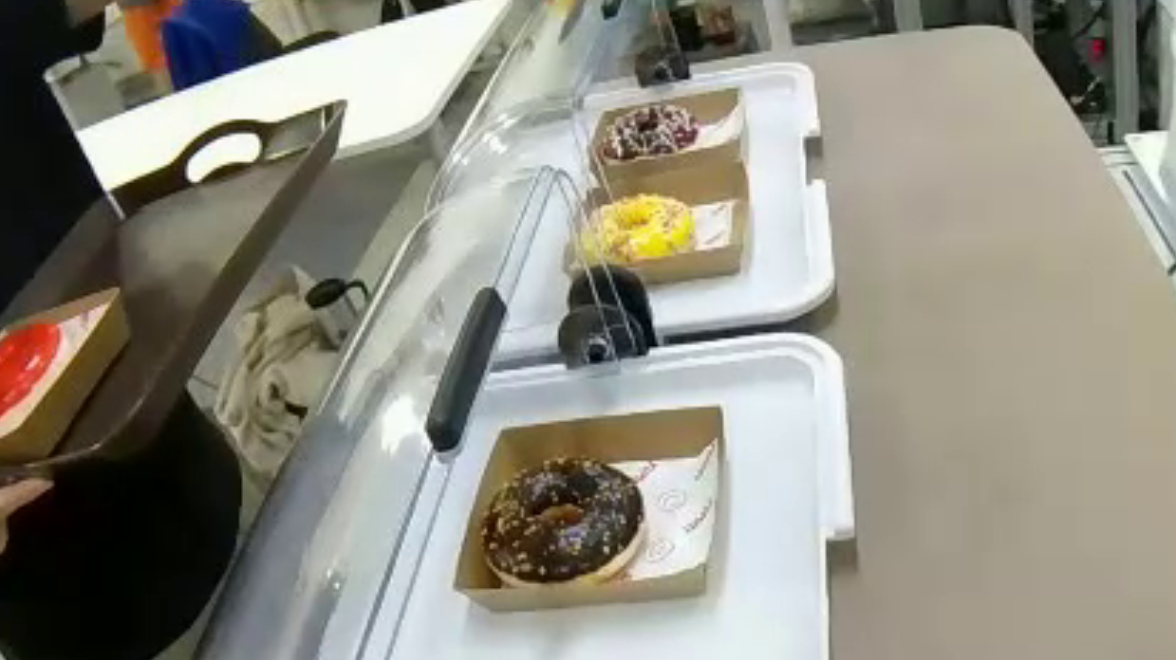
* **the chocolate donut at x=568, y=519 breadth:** 3.6 in
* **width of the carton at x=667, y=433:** 5.8 in
